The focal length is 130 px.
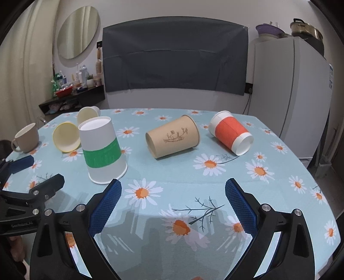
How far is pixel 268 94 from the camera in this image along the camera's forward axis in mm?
648

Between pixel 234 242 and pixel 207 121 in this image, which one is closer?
pixel 234 242

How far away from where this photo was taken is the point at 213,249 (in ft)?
0.353

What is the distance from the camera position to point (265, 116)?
0.710 m

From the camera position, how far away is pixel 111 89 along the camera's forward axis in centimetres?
97.7

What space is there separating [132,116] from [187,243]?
0.418 meters

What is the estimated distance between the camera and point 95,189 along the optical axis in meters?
0.175

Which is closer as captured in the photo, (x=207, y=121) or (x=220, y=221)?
(x=220, y=221)

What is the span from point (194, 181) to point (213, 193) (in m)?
0.038

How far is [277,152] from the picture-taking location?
26.8 cm

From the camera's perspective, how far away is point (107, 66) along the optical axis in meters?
0.872

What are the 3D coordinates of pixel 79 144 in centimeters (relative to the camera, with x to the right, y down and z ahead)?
(-22.6, 0.3, 26.6)

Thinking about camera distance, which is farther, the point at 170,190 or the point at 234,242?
the point at 170,190

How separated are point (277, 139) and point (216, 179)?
305mm

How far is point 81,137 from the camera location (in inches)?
6.18

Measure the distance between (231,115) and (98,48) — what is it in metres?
1.168

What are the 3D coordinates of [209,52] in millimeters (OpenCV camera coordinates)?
(276, -657, 769)

